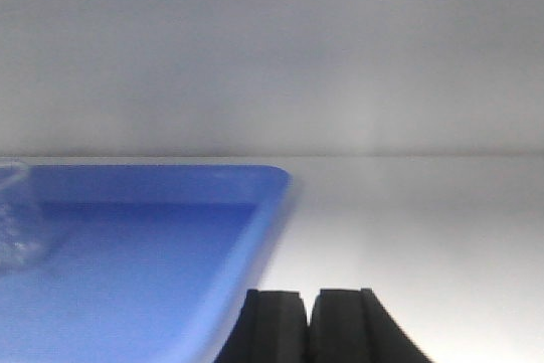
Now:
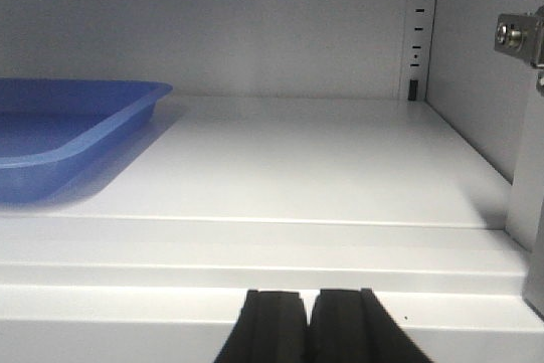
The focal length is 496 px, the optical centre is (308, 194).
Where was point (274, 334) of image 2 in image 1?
on the gripper
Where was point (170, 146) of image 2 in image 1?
[294, 266]
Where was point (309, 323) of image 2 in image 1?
on the gripper
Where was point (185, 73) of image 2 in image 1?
[302, 129]
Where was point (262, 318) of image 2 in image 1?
on the gripper
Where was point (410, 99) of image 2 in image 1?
out of view
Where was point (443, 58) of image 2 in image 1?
out of view
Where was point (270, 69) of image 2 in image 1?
[396, 122]
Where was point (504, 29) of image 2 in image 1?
out of view
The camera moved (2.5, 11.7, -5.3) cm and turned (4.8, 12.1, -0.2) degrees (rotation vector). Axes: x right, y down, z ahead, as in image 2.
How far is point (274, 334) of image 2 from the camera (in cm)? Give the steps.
Same point in image 1: it moves with the camera, so can't triangulate
Depth: about 9.4 cm
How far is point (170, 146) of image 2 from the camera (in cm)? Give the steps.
Same point in image 1: (294, 266)
Lens distortion: small
Without the rotation = (294, 266) rotated by (-4.8, -12.1, 0.2) degrees = (185, 312)
Shift in y = 312 - 146 = 166 px
Pixels from centre = 312 - 194 = 118 px
Depth = (focal length * move down - pixels from centre * move ahead) / shift = (496 * 11.7 - 118 * (-5.3)) / 166 = (5803.2 - (-625.4)) / 166 = 6428.6 / 166 = 38.7 cm
